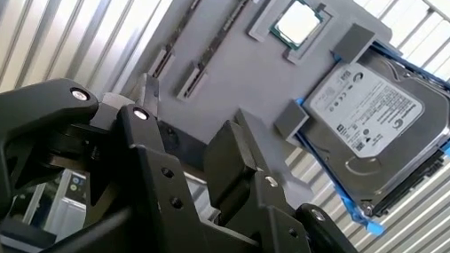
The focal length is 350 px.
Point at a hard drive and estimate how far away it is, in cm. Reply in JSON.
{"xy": [380, 126], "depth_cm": 27.4}
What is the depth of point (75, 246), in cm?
6.6
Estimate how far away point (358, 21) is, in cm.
33.4
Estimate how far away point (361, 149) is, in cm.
28.1
